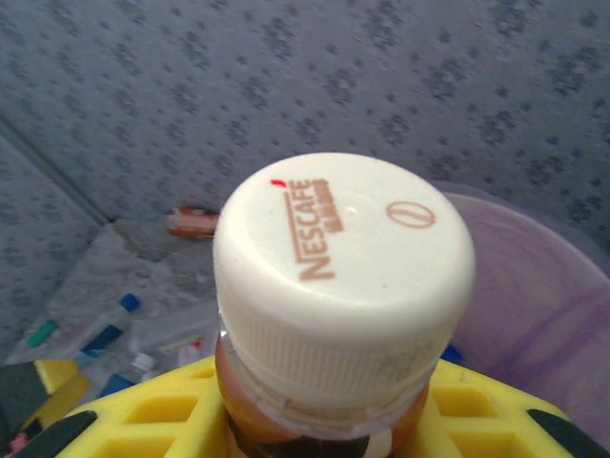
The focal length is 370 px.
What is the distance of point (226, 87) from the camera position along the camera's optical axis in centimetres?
48.9

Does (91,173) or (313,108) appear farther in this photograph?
(91,173)

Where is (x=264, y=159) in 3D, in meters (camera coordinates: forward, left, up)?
(0.582, 0.065, 0.109)

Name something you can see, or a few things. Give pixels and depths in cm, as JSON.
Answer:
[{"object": "brown bottle", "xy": [344, 277], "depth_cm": 4.6}]

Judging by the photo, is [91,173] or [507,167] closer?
[507,167]

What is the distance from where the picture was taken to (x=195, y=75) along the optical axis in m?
0.490

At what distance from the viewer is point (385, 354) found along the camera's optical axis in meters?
0.044

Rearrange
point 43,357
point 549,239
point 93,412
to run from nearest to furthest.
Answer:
point 93,412
point 549,239
point 43,357

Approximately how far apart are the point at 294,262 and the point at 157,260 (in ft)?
2.549

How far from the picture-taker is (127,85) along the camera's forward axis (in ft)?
1.776

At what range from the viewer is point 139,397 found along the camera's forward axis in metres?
0.070

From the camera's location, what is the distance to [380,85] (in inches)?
16.61

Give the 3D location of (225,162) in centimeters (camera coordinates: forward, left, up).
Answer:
(61.7, 13.4, 11.1)

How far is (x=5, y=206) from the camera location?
723 millimetres

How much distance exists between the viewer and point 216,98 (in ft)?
1.678

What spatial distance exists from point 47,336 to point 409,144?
2.446 feet

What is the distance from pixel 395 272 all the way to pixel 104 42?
582 mm

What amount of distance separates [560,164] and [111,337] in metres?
0.724
